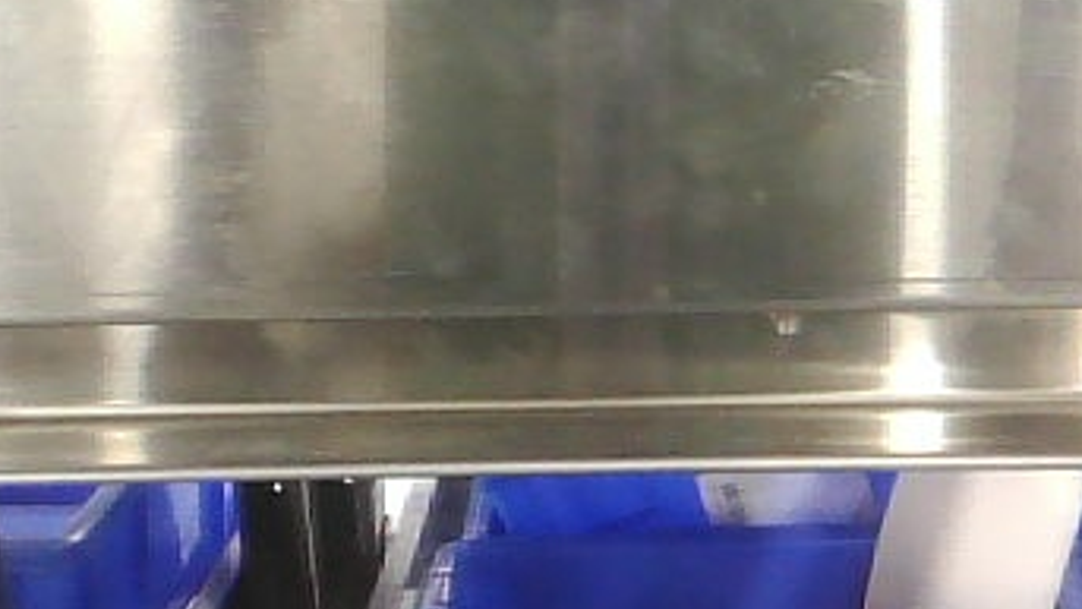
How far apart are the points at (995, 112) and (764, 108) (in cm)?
3.9
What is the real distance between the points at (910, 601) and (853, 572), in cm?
3.6
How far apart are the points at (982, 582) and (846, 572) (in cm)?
7.8
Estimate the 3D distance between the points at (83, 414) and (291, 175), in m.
0.080
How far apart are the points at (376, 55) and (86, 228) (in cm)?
6.0
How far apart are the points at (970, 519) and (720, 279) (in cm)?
61.2
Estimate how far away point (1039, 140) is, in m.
0.265
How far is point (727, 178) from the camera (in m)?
0.268
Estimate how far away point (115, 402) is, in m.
0.308
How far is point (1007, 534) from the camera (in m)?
0.834
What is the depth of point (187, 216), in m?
0.269
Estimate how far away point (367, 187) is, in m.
0.268
